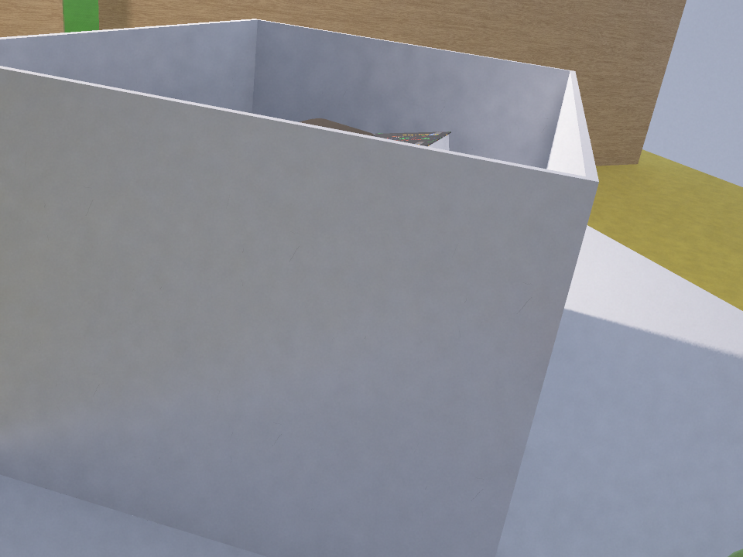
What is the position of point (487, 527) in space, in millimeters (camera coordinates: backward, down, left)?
(-309, 112, -52)

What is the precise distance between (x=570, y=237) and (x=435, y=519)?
146 mm

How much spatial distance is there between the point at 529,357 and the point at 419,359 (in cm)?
4.5

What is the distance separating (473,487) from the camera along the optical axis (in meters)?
0.302

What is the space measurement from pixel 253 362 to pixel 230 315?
2.4cm

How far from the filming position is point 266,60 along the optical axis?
2.164ft

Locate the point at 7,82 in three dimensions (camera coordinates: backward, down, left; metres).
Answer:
(-0.285, -0.081, 0.151)

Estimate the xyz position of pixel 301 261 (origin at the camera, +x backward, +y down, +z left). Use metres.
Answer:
(-0.282, -0.007, 0.029)

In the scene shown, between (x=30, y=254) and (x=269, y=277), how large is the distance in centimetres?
11.7

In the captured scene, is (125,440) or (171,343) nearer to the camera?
(171,343)

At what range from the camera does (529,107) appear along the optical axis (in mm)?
616

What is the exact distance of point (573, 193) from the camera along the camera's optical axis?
0.803 feet

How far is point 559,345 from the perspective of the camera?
60.4cm

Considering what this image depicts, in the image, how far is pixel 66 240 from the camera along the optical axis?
1.008 feet

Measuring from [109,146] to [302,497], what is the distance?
0.182 m

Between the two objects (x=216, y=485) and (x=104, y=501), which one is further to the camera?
(x=104, y=501)

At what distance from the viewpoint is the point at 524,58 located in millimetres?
4253

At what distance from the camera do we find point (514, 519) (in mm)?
398

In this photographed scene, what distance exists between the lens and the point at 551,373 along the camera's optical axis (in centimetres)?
55.7

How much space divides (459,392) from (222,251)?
0.379 ft

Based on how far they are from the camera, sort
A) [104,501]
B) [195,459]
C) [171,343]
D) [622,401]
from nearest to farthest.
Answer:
[171,343] → [195,459] → [104,501] → [622,401]

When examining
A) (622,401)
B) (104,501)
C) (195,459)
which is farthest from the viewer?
(622,401)
